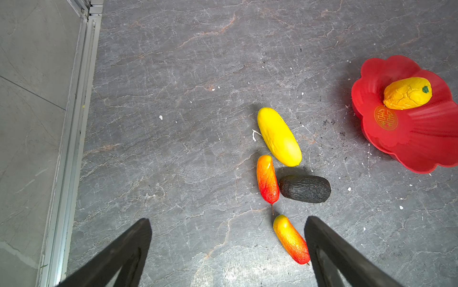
Left or right: where is the orange-red fruit at (x=268, y=183) relative to the jaws? Reply in plain English.
Hmm, right.

i need the depth for the orange-red fruit at (x=268, y=183)
Reply in plain English.
Roughly 295 mm from the viewpoint.

